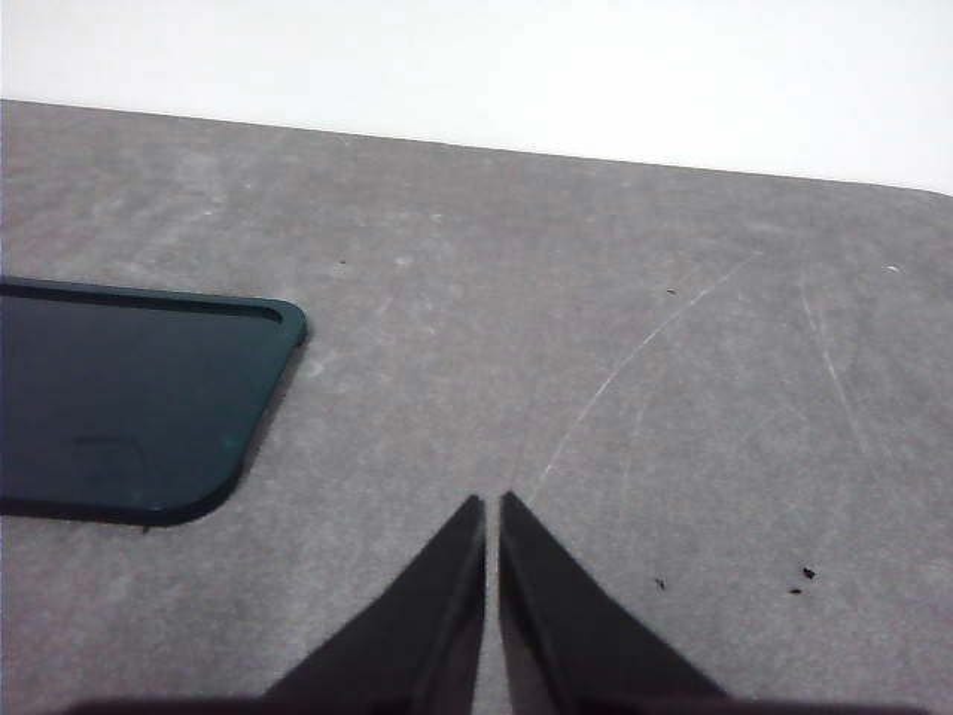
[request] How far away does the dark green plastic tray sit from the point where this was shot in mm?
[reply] 305
